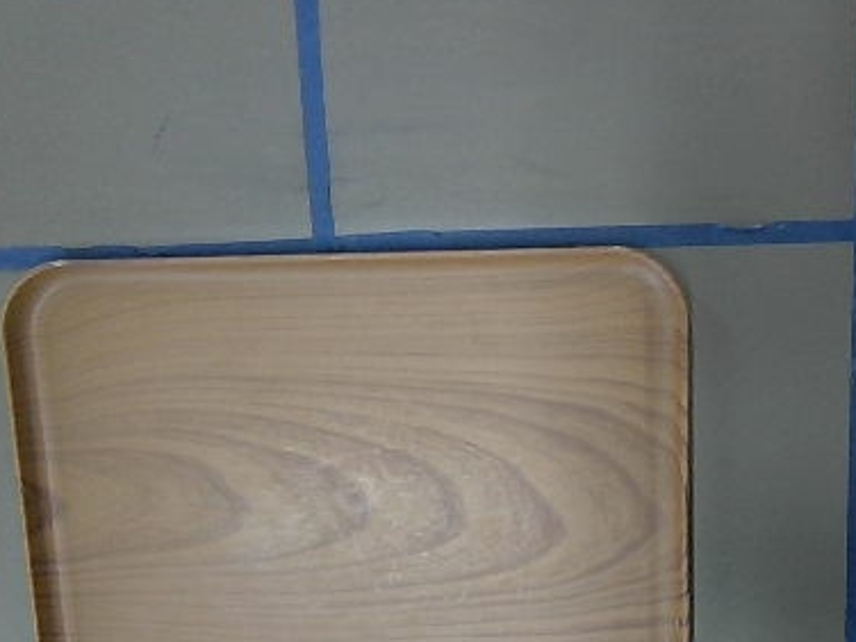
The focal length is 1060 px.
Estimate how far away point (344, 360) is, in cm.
48.7
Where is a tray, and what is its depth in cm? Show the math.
Position in the image: (338, 488)
Edges: (24, 493), (689, 482)
Span in the image = √((689 - 24)² + (493 - 482)²) = 665 px
Real span ≈ 31.3 cm
Distance = focal length · real span / span in the image = 1060 · 31.3 / 665 = 49.9 cm
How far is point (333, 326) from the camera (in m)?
0.484
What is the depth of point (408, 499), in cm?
49.8
